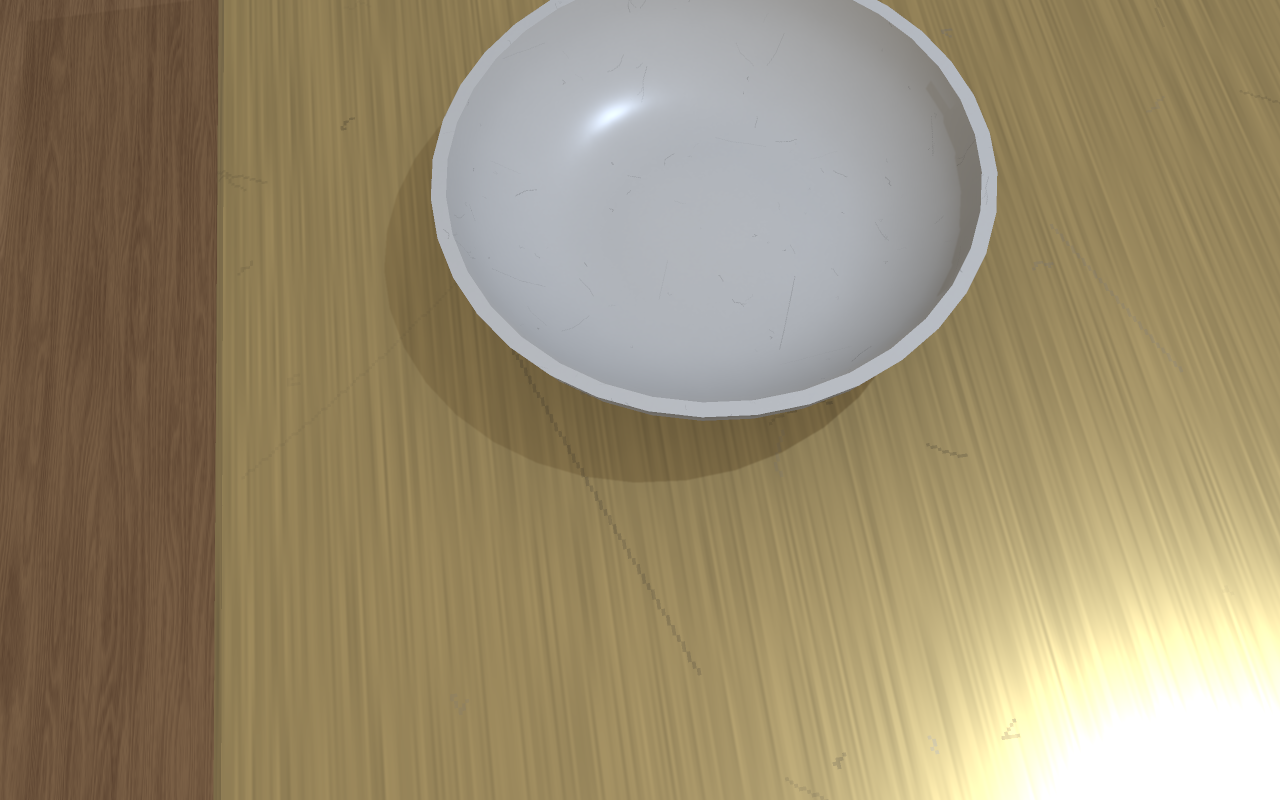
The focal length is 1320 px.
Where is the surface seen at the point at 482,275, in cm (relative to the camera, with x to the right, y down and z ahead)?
(-3.1, -2.4, 25.9)

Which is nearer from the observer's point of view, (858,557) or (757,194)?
(858,557)

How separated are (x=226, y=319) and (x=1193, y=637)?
0.202 meters

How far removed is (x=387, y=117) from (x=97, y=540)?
2.458 ft

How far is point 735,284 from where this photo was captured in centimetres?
27.5

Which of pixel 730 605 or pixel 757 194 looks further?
pixel 757 194

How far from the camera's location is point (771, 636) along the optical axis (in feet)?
0.801

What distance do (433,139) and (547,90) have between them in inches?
1.22

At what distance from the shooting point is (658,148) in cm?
29.2

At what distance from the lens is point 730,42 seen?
0.293 meters

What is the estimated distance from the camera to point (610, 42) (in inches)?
11.45

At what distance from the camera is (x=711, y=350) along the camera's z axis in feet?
0.878

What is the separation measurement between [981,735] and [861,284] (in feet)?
0.303

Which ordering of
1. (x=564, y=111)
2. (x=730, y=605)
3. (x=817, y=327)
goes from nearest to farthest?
(x=730, y=605)
(x=817, y=327)
(x=564, y=111)

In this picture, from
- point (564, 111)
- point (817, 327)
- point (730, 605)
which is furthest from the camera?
point (564, 111)

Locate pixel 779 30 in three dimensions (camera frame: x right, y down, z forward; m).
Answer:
(0.031, -0.081, 0.291)

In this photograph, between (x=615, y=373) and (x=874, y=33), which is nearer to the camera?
(x=615, y=373)

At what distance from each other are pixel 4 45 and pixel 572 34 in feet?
3.517

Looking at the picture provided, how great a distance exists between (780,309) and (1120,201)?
0.263 ft

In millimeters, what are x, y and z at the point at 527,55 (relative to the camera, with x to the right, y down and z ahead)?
(-24, -74, 282)

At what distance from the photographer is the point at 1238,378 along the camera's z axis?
265 mm

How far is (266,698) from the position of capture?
0.794 feet

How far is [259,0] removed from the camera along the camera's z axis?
1.054 ft
